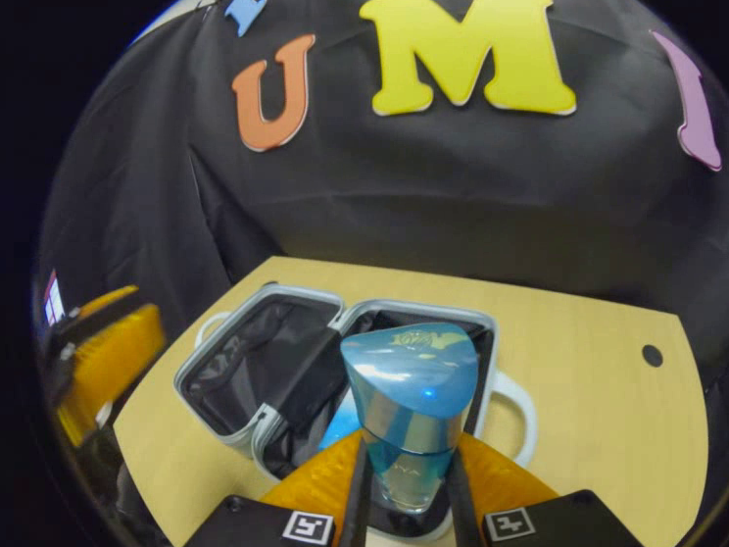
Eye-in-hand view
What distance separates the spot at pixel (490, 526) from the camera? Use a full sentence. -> The z-distance from the camera to the spot at pixel (490, 526) is 2.0 in.
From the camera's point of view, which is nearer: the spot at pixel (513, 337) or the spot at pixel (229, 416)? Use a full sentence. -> In the comparison between the spot at pixel (513, 337) and the spot at pixel (229, 416), the closer to the camera is the spot at pixel (229, 416).
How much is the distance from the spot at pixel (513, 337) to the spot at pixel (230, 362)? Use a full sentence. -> The estimated distance from the spot at pixel (230, 362) to the spot at pixel (513, 337) is 18.3 in.
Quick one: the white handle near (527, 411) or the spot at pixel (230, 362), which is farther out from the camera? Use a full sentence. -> Between the spot at pixel (230, 362) and the white handle near (527, 411), the one lying at greater depth is the spot at pixel (230, 362).
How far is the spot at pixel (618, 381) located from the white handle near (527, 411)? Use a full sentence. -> As the crow flies, the spot at pixel (618, 381) to the white handle near (527, 411) is 6.4 in.
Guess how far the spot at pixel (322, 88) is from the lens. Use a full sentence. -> The camera is separated from the spot at pixel (322, 88) by 21.4 in.
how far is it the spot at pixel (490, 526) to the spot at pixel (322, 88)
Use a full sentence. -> The 3D distance between the spot at pixel (490, 526) and the spot at pixel (322, 88) comes to 27.9 in.
